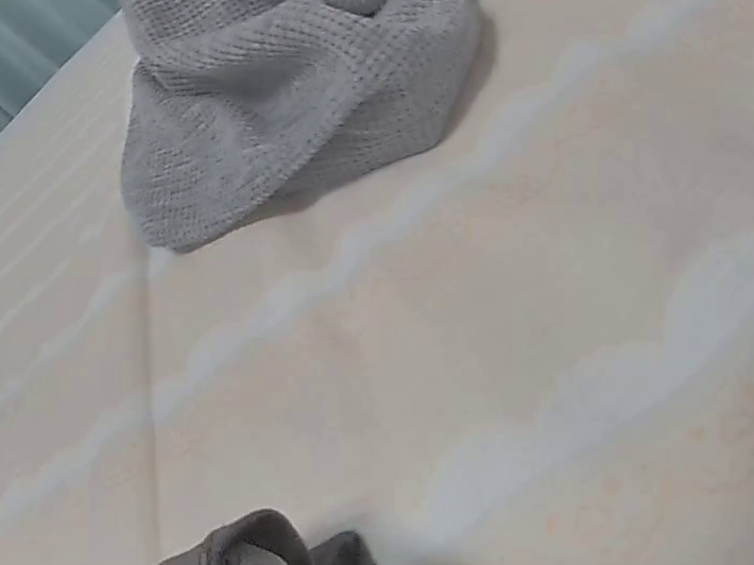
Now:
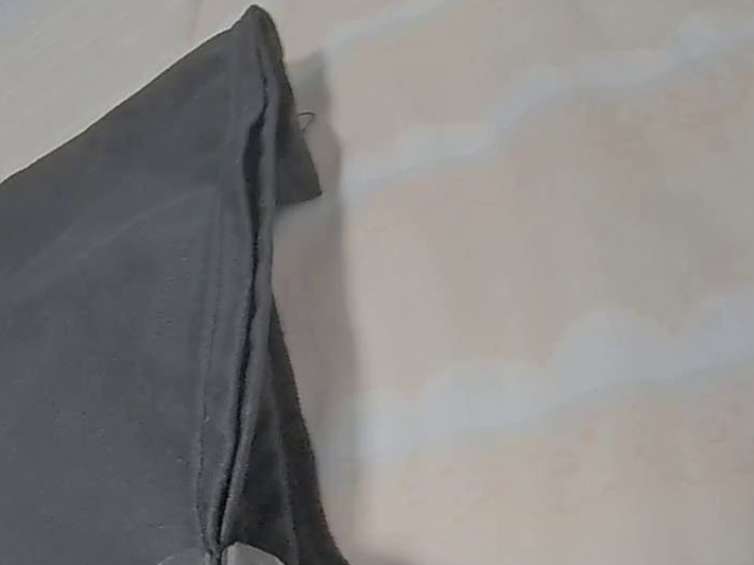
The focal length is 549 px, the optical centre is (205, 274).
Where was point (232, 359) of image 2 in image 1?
out of view
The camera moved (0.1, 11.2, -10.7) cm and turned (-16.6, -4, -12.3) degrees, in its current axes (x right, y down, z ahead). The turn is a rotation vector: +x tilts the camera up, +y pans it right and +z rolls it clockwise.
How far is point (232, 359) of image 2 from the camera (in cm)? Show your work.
In image 1: out of view, so can't triangulate
Estimated depth ≈ 13.2 cm
